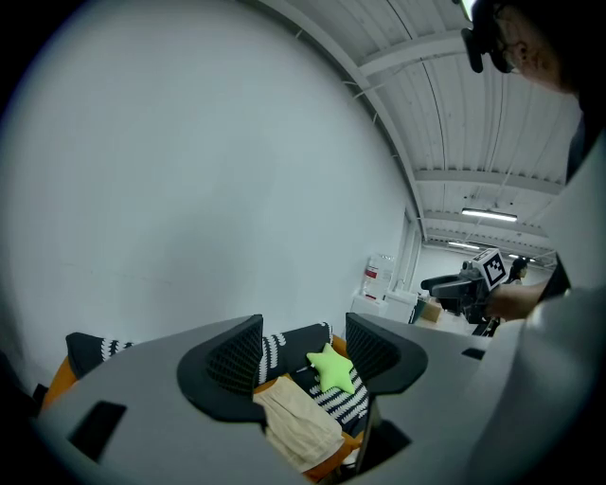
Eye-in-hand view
<question>camera to the spot at (410,177) distance pls
(Unit: cm) A rough figure will do.</question>
<answer>The spot at (410,177) sits about 194 cm away.</answer>
<question>Range to the spot at (375,202)? (Unit: cm) A rough figure will do.</question>
<answer>Estimated at 140 cm.</answer>
<question>So how far away from us is the spot at (221,303) in this picture? (Unit: cm) A rough figure will do.</question>
<answer>Depth: 56 cm.</answer>
<question>I'd like the distance from the camera to the spot at (225,134). (Unit: cm) A rough figure will do.</question>
<answer>Maybe 48 cm.</answer>
<question>I'd like the distance from the camera to the spot at (367,276). (Unit: cm) A rough figure will do.</question>
<answer>The depth is 135 cm.</answer>
<question>Of the two, the spot at (354,230) and the spot at (186,206), which is closest to the camera?</question>
<answer>I'd say the spot at (186,206).</answer>
